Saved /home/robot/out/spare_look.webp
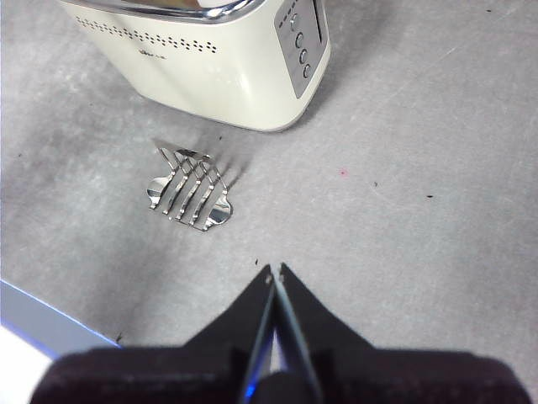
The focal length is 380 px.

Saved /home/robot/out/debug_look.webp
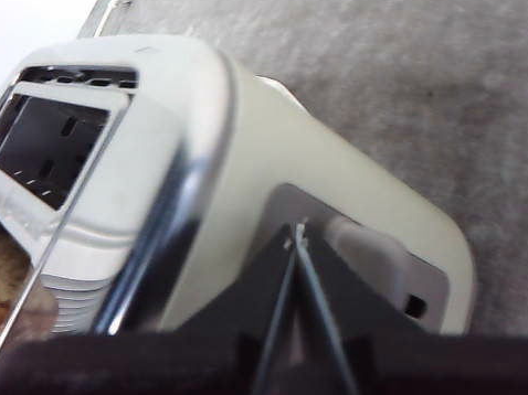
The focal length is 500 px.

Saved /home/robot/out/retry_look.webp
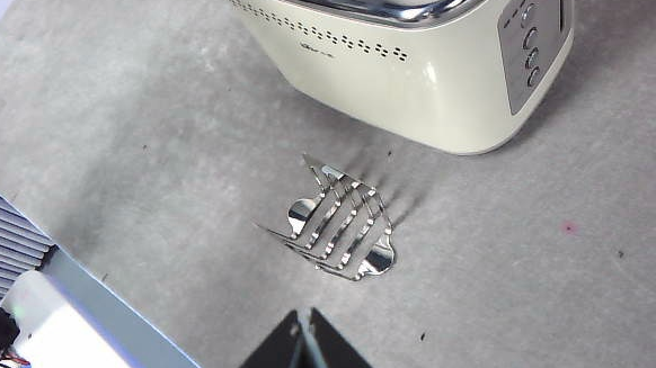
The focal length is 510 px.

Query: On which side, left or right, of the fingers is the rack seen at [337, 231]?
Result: Right
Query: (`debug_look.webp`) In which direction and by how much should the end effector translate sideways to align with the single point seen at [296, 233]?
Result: Left by 0.1 cm
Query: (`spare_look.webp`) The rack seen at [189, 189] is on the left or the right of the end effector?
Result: Left
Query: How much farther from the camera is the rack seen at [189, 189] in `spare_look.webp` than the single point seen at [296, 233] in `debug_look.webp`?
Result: 31.9 cm
